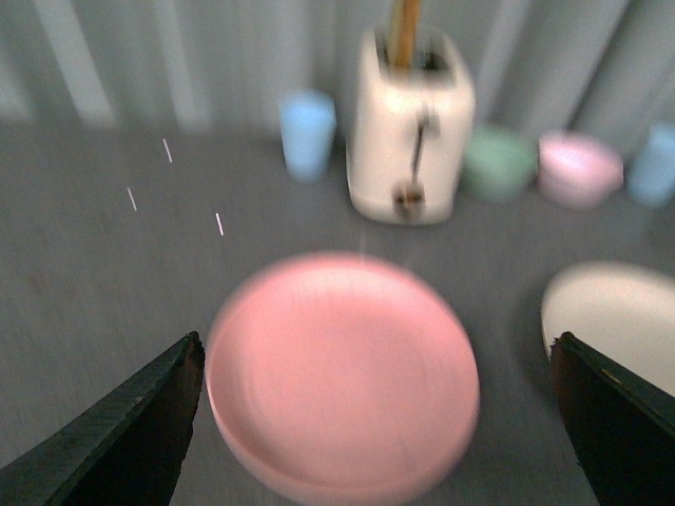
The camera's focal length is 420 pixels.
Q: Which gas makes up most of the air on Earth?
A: Nitrogen
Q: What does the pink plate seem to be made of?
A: It looks like it could be plastic, though the photo is blurry.
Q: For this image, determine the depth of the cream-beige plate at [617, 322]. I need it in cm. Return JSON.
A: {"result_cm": 44}
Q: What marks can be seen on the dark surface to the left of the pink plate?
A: There are a few short, thin white lines on it.
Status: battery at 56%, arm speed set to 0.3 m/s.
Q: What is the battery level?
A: The battery is at 56%.
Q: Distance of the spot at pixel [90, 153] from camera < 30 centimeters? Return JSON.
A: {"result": false}
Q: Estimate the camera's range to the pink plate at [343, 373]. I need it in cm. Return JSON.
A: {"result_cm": 37}
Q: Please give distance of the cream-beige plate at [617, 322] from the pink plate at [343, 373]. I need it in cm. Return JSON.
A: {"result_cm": 30}
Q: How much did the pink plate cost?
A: Can't tell from the photo.
